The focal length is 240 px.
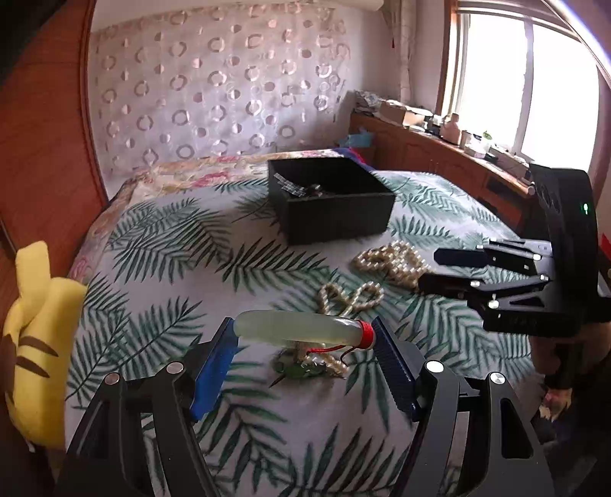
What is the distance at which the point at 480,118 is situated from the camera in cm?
120.9

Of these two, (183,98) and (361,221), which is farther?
(183,98)

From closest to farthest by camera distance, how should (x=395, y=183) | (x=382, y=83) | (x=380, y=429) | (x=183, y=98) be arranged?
(x=380, y=429) < (x=395, y=183) < (x=183, y=98) < (x=382, y=83)

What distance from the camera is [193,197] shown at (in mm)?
335

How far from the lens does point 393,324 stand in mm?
187

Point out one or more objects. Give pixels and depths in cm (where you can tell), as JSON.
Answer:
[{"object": "yellow plush toy", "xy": [34, 344]}, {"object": "palm-leaf bedsheet", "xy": [172, 267], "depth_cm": 22.1}, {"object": "black box", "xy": [332, 199], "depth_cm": 22.8}, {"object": "cluttered wooden cabinet", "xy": [438, 152], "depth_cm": 125.8}, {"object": "green pendant", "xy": [301, 369], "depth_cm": 15.2}, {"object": "thin pearl string", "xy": [351, 298]}]

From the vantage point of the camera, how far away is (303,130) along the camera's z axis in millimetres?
1959

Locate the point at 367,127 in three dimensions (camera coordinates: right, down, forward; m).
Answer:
(0.572, -1.213, 1.848)

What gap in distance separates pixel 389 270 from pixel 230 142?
2060 mm

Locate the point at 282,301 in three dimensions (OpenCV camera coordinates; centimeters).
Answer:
(-2.0, 3.6, 20.1)

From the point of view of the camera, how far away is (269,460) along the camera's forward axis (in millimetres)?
105

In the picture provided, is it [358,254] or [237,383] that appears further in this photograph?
[358,254]

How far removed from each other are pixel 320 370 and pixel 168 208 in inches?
12.21

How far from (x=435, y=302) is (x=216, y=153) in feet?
6.986

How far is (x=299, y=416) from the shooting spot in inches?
5.09

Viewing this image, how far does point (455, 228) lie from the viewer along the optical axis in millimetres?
315

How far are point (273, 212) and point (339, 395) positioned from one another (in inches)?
9.26

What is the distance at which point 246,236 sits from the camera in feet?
0.869
